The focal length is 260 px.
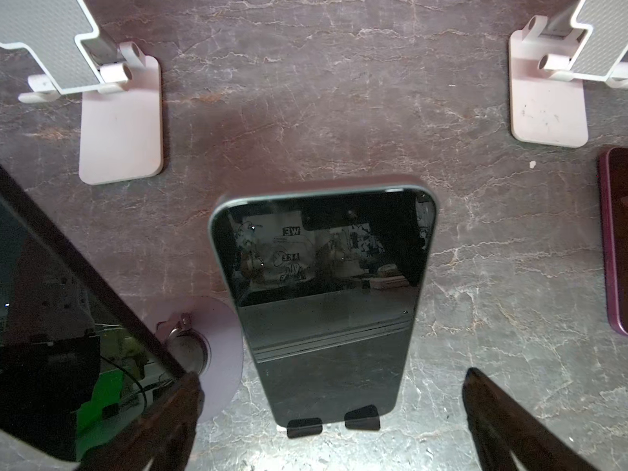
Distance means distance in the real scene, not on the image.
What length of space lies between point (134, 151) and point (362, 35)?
0.757 ft

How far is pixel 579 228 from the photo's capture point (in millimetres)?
206

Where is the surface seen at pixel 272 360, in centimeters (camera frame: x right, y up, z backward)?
(-1.7, -5.1, -11.8)

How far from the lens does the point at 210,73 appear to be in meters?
0.254

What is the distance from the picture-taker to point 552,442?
2.36 inches

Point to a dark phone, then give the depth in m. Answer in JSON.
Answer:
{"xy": [325, 301], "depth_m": 0.098}

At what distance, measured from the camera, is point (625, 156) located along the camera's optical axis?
20.5 centimetres

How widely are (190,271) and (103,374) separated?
0.110 m

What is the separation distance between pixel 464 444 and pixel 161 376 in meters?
0.200

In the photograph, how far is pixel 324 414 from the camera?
0.501 feet

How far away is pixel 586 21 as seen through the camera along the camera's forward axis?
0.167 metres

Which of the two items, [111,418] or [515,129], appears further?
[515,129]

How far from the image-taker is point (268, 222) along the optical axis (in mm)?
78

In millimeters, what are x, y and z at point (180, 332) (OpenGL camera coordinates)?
(-95, -66, -199)

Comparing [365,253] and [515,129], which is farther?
[515,129]

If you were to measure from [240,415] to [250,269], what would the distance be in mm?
156

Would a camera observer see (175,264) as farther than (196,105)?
No

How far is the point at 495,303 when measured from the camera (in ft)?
0.648
